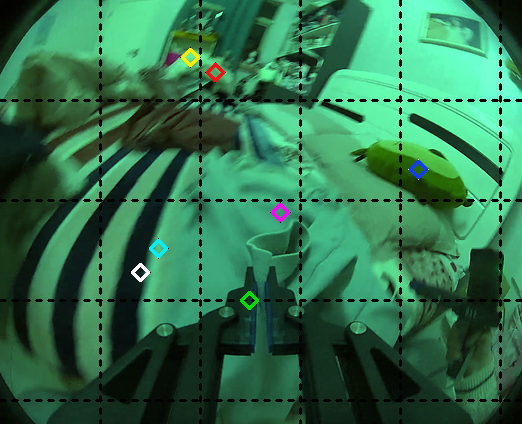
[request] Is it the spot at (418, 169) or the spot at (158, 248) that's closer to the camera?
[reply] The spot at (158, 248)
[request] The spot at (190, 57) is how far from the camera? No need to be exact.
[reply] About 51 inches
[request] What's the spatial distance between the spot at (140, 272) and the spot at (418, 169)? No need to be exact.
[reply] About 26 inches
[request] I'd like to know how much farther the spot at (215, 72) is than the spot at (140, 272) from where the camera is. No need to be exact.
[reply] About 50 inches
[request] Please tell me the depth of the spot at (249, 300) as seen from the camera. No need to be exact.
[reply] About 3 inches
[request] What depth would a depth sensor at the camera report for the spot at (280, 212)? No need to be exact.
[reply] About 13 inches
